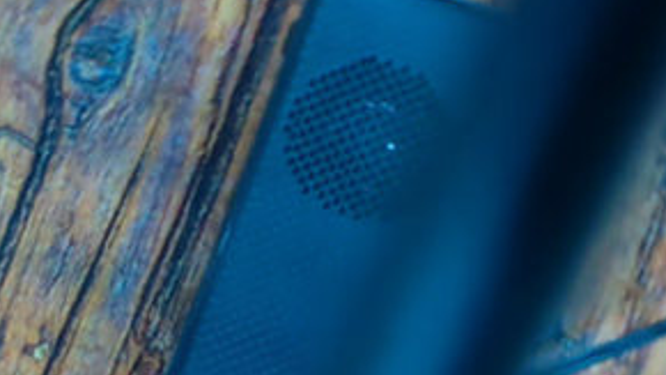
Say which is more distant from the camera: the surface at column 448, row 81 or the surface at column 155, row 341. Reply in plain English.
Out of the surface at column 448, row 81 and the surface at column 155, row 341, the one further from the camera is the surface at column 155, row 341.
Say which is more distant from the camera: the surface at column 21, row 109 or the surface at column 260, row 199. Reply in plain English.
Out of the surface at column 21, row 109 and the surface at column 260, row 199, the one further from the camera is the surface at column 21, row 109.
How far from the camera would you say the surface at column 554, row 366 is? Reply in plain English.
The camera sees the surface at column 554, row 366 at a depth of 0.337m.
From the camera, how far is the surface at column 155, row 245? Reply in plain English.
Measured from the camera, the surface at column 155, row 245 is 0.327m away.
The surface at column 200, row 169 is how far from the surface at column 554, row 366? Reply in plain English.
The distance of the surface at column 554, row 366 from the surface at column 200, row 169 is about 0.129m.
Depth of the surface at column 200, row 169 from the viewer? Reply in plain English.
From the viewpoint of this photo, the surface at column 200, row 169 is 0.329m away.
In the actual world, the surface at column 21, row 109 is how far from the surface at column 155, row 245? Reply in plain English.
The real-world distance between the surface at column 21, row 109 and the surface at column 155, row 245 is approximately 0.060m.
